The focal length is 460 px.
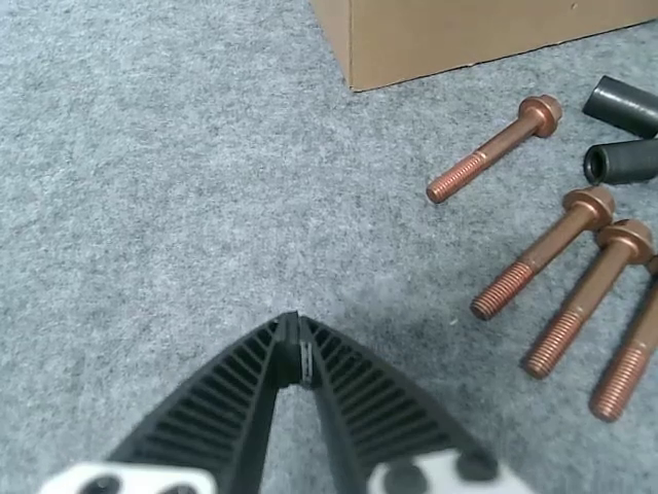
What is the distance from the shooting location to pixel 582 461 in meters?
0.158

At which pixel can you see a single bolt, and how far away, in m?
[494,149], 0.211 m

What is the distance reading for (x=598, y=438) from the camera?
6.33 inches

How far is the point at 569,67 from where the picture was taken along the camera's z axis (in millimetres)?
247

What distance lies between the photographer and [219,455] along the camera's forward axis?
81mm

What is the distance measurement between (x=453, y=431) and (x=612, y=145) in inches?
6.81

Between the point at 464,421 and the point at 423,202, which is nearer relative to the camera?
the point at 464,421

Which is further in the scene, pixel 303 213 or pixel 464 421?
pixel 303 213

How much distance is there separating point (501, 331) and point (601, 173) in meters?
0.086

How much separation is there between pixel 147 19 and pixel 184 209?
14.5 centimetres

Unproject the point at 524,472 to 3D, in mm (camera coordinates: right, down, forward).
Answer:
(66, 76, 157)

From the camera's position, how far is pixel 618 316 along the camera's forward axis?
0.181 meters

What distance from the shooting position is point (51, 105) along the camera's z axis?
0.821ft

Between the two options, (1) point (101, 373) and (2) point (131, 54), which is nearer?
(1) point (101, 373)

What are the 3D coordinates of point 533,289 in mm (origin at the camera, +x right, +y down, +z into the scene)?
(83, 17, 188)

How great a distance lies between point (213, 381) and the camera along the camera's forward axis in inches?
3.99

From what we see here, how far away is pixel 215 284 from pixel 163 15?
18.7cm

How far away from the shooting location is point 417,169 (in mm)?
220
